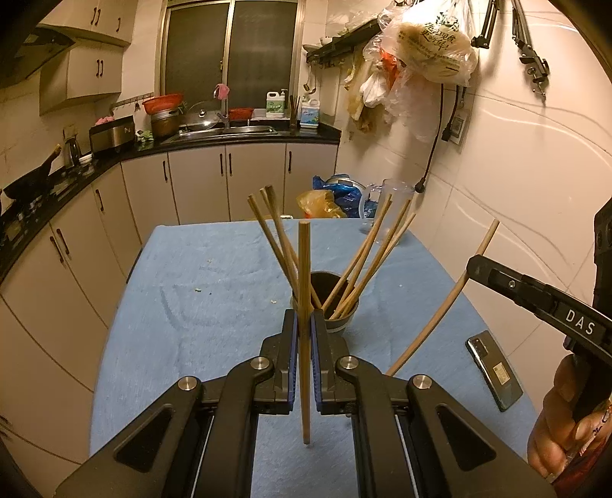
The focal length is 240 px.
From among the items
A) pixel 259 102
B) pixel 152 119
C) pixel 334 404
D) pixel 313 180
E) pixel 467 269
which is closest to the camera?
pixel 334 404

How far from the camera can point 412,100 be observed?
544 millimetres

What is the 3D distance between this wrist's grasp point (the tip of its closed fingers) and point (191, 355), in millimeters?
252

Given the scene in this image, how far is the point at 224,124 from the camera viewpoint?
4.898 ft

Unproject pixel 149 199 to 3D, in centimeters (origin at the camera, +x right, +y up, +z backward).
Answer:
(-102.1, 36.9, -128.0)

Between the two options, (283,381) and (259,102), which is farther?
(259,102)

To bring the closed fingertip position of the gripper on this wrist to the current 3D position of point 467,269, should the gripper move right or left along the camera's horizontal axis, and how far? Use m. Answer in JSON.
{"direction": "right", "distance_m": 0.118}

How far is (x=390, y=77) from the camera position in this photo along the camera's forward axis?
25.20 inches

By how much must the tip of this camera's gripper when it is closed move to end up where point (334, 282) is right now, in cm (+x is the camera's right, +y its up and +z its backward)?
(4.1, -0.2, -18.0)

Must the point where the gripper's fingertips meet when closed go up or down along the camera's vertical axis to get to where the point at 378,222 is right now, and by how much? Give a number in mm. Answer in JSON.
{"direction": "up", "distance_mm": 74}

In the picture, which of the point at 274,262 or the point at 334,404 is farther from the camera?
the point at 274,262

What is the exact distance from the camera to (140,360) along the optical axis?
0.855 feet

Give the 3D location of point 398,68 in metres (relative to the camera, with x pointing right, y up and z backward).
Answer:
(0.315, 0.621, -0.552)

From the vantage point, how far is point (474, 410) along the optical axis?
0.228 m

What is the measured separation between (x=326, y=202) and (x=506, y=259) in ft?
2.276

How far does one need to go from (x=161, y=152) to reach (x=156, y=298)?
119.7cm

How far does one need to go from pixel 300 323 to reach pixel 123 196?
161.7 centimetres

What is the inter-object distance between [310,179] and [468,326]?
1323mm

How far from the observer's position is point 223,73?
137.0 centimetres

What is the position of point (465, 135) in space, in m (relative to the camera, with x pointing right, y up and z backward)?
(0.456, 0.338, -0.486)

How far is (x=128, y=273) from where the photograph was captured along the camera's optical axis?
1.234 metres

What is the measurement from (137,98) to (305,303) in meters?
2.118

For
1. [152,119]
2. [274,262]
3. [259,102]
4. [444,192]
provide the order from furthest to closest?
[259,102] → [152,119] → [444,192] → [274,262]

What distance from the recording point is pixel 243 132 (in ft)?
4.331

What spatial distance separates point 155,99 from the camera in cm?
112.2

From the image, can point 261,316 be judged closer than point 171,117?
Yes

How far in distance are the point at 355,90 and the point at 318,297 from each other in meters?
1.045
